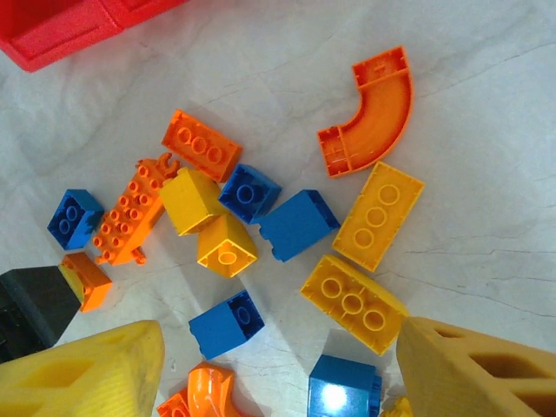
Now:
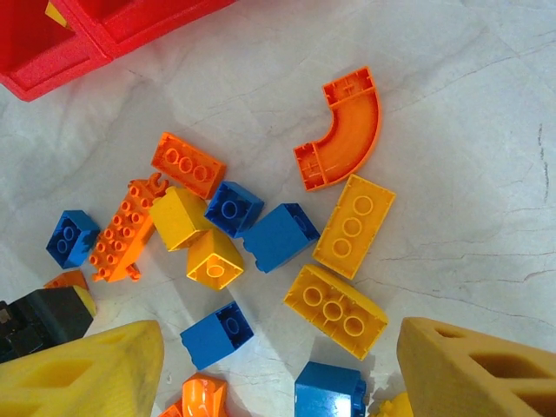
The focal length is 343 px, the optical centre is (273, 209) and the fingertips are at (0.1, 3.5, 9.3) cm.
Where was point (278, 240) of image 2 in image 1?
[296, 228]
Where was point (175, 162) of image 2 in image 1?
[188, 141]
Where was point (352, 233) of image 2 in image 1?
[375, 223]
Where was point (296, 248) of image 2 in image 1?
[316, 236]
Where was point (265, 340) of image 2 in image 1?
[276, 330]
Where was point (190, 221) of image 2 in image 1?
[203, 205]
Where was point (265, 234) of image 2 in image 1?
[283, 222]
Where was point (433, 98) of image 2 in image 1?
[469, 83]
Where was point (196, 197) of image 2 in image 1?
[209, 180]
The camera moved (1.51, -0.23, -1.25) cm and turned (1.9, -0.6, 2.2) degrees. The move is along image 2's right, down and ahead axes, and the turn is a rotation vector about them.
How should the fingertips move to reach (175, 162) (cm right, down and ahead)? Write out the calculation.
Match in image 1: (188, 141)
Lens distortion: small
Without the rotation = (188, 141) rotated by (-1.9, 0.6, -2.2) degrees = (190, 156)
Parallax in x = 190 - 175 = 15 px
Pixels from centre = 190 - 273 = -83 px
Depth = (focal length * move right - pixels from centre * move ahead) / parallax = (343 * 1.51 - (-83) * (-1.25)) / 15 = (517.93 - 103.75) / 15 = 414.18 / 15 = 27.6 cm
Right of the camera = (x - centre x) * depth / focal length = (175 - 273) * 27.6 / 343 = -7.9 cm
Down from the camera = (y - centre y) * depth / focal length = (162 - 209) * 27.6 / 343 = -3.8 cm
From the fingertips = (right, down, depth) - fingertips = (-7.9, -3.8, 27.6) - (0.1, 3.5, 9.3) = (-8.0, -7.3, 18.3) cm
Would the fingertips close on that exact spot? no
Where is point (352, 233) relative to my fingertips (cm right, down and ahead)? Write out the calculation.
Match in image 1: (375, 223)
Lens distortion: small
Without the rotation = (375, 223) rotated by (-1.9, 0.6, -2.2) degrees = (380, 230)
Parallax in x = 380 - 352 = 28 px
Pixels from centre = 380 - 273 = 107 px
Depth = (focal length * move right - pixels from centre * move ahead) / parallax = (343 * 1.51 - 107 * (-1.25)) / 28 = (517.93 - (-133.75)) / 28 = 651.68 / 28 = 23.3 cm
Right of the camera = (x - centre x) * depth / focal length = (352 - 273) * 23.3 / 343 = 5.4 cm
Down from the camera = (y - centre y) * depth / focal length = (233 - 209) * 23.3 / 343 = 1.6 cm
From the fingertips = (right, down, depth) - fingertips = (5.4, 1.6, 23.3) - (0.1, 3.5, 9.3) = (5.3, -1.9, 14.0) cm
Would the fingertips close on that exact spot? no
